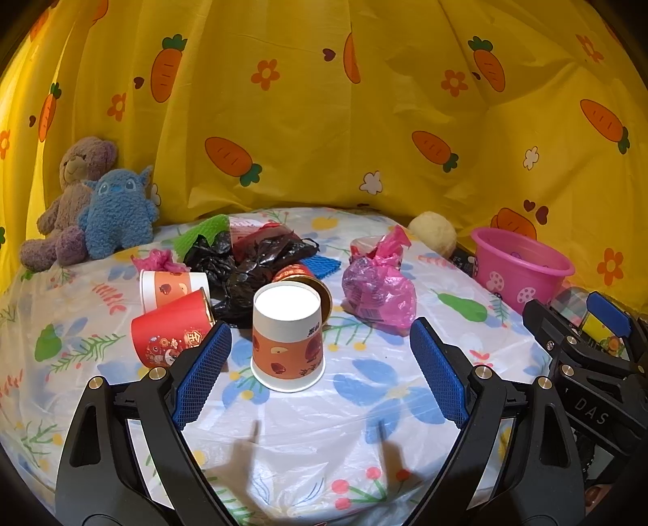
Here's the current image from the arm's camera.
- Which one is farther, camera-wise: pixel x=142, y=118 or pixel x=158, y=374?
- Pixel x=142, y=118
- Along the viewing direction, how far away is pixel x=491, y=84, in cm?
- 43.5cm
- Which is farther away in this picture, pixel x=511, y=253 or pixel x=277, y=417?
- Pixel x=511, y=253
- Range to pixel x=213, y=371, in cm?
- 8.7cm
